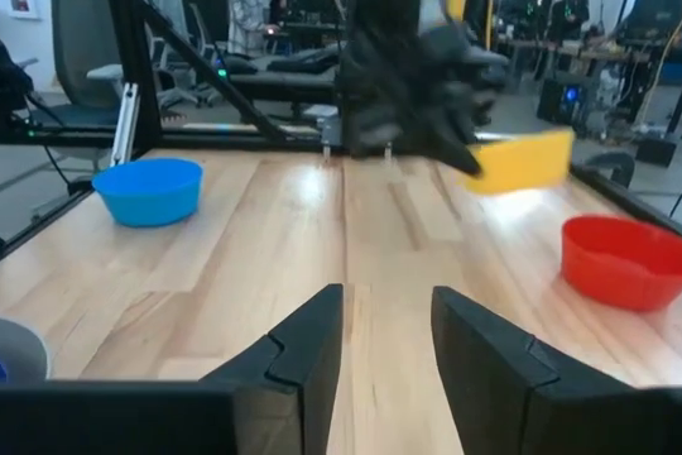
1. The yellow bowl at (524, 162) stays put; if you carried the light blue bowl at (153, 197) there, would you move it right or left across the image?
Right.
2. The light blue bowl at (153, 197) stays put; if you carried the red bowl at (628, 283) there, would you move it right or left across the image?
Left.
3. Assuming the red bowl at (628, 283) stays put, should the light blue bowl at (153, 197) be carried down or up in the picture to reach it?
Down.
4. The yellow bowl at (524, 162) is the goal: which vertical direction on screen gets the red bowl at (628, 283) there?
Up.
